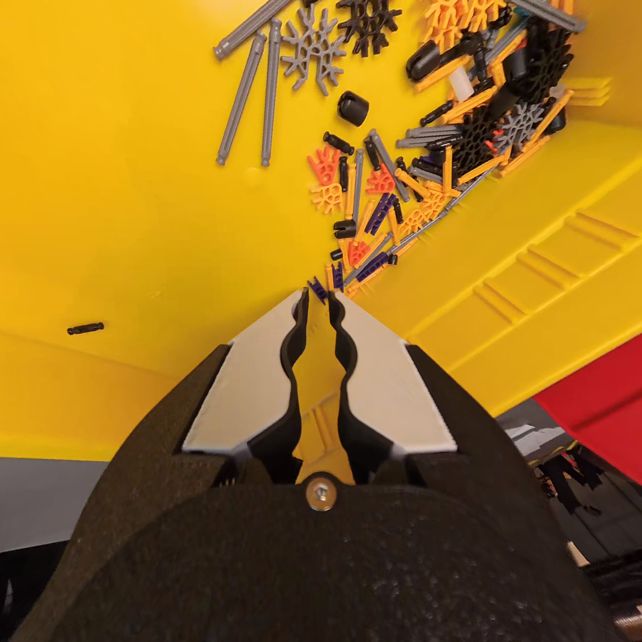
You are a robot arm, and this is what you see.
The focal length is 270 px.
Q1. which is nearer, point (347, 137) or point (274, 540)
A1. Point (274, 540)

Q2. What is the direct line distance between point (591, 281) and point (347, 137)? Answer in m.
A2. 0.117 meters

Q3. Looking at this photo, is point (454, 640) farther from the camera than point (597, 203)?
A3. No

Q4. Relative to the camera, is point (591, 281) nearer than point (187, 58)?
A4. No

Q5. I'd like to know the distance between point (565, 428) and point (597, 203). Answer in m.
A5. 0.108 meters

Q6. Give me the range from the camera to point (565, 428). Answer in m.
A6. 0.137 meters

